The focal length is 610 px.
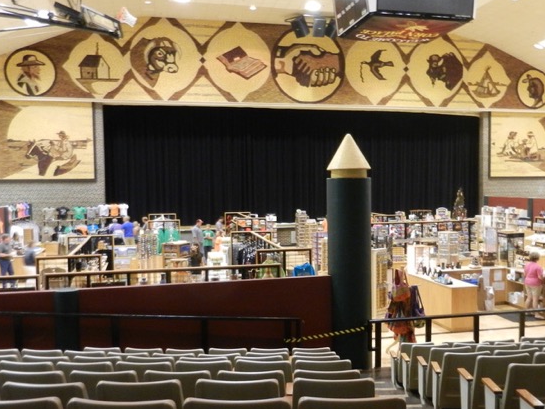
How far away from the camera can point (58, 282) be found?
9.33 metres

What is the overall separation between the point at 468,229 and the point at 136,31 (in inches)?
504

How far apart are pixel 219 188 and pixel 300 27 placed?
8.07 metres

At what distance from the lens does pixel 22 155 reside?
2061cm

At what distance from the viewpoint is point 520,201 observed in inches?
862

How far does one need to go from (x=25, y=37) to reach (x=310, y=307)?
50.2ft

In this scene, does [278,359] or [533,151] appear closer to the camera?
[278,359]

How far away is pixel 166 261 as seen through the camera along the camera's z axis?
44.7 ft

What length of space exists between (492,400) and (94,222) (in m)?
18.0

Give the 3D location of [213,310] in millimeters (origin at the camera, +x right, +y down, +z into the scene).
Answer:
(-753, 1369, 7917)

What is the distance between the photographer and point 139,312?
7698 mm

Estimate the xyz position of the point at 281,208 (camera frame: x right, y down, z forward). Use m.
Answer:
(0.41, 0.18, 26.70)

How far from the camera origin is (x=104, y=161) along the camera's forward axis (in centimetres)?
2282

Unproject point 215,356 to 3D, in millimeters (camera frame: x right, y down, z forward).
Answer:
(-488, 1314, 5286)

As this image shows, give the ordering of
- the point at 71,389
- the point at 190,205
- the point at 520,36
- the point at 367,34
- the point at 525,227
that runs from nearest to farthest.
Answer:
the point at 71,389 → the point at 367,34 → the point at 525,227 → the point at 520,36 → the point at 190,205

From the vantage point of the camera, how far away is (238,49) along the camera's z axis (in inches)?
860

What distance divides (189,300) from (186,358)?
277cm

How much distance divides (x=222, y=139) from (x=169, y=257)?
41.8ft

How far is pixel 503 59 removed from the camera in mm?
23371

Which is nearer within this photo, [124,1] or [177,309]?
[177,309]

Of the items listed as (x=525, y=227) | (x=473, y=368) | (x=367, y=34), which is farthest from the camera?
(x=525, y=227)

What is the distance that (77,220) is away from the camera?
2046cm

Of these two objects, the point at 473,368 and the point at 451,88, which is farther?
the point at 451,88
